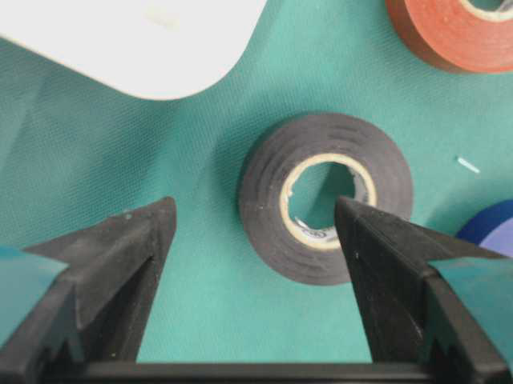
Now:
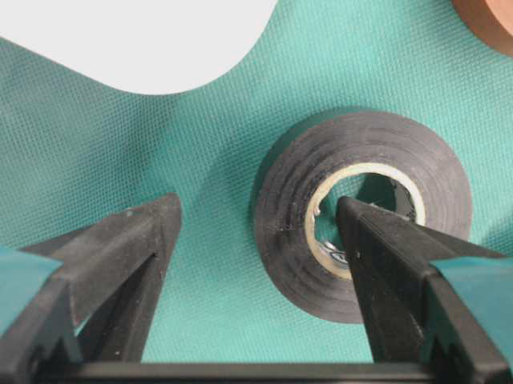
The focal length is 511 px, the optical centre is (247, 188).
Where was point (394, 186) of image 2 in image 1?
[352, 174]
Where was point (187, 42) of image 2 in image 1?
[186, 59]
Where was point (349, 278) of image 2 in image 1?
[316, 249]
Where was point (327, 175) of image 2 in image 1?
[297, 163]
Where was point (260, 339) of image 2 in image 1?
[246, 306]
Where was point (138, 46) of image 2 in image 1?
[148, 62]
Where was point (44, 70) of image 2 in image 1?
[69, 84]
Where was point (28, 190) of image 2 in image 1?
[54, 181]
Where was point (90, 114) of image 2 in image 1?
[106, 119]
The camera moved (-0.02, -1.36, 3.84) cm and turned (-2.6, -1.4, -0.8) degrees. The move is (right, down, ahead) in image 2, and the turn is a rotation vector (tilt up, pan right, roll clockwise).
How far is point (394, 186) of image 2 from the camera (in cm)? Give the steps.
In image 1: (352, 174)
Lens distortion: small
Corrected for the turn = (352, 174) rotated by (2.6, 1.4, 0.8) degrees = (366, 152)
Shift in y = 152 - 186 = -34 px
Pixels from centre = 152 - 188 = -36 px
Depth = (focal length * move down - pixels from centre * move ahead) / shift = (511 * (-1.36) - (-36) * 3.84) / (-34) = (-694.96 - (-138.24)) / (-34) = -556.72 / (-34) = 16.4 cm
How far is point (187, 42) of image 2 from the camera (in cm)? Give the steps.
In image 1: (186, 59)
Lens distortion: small
Corrected for the turn = (186, 59) rotated by (2.6, 1.4, 0.8) degrees = (200, 34)
Shift in x = 200 - 187 = 13 px
Pixels from centre = 200 - 247 = -47 px
Depth = (focal length * move right - pixels from centre * move ahead) / shift = (511 * (-0.02) - (-47) * 3.84) / 13 = (-10.22 - (-180.48)) / 13 = 170.26 / 13 = 13.1 cm
